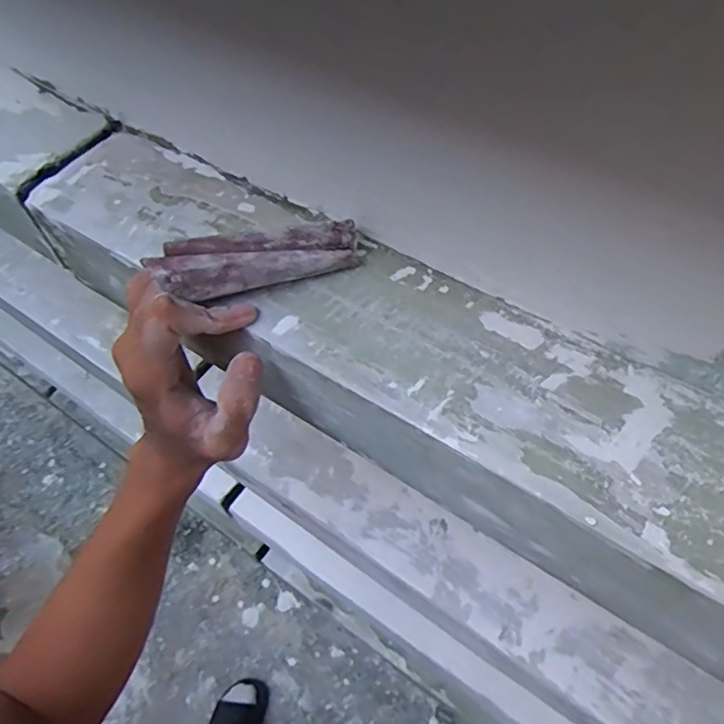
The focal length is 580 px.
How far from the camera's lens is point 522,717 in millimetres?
688

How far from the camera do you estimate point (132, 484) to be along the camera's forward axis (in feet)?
1.195

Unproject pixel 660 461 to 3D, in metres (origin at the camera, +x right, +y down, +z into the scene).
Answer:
(0.128, 0.043, 0.251)

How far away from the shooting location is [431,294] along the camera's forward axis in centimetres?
31.0

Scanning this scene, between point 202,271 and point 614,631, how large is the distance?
424 mm

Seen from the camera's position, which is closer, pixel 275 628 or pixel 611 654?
pixel 611 654

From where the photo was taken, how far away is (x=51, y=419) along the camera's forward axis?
176.6 centimetres

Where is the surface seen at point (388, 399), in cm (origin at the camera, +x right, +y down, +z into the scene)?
(1.3, 1.8, 27.4)

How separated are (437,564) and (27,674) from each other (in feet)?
1.045

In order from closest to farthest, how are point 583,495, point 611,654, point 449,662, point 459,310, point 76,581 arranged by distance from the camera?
point 583,495 → point 459,310 → point 76,581 → point 611,654 → point 449,662

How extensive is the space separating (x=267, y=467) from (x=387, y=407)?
31.5cm

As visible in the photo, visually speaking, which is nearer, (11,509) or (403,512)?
(403,512)

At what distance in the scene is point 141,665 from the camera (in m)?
1.423

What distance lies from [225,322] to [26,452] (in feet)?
5.678

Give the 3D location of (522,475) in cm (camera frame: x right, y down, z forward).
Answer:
(6.9, 4.9, 25.0)

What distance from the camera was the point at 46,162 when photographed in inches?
15.14

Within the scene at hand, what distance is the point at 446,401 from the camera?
0.895ft

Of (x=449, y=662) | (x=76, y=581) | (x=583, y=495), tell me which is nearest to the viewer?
(x=583, y=495)

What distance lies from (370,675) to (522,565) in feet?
3.534

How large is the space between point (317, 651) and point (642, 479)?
4.542 feet

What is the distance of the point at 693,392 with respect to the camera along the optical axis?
0.877 ft

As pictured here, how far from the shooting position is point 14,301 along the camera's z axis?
712 millimetres
